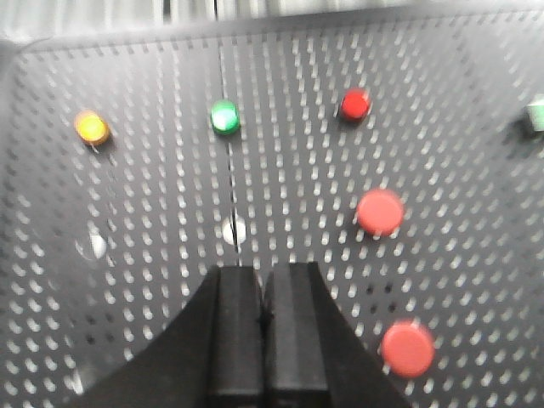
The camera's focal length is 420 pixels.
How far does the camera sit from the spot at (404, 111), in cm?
~42.9 cm
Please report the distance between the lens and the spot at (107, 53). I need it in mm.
~462 mm
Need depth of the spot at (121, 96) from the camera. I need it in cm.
~44.2 cm
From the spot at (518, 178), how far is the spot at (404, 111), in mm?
~121 mm
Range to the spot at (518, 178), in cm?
~38.7 cm
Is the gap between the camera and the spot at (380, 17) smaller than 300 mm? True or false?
false
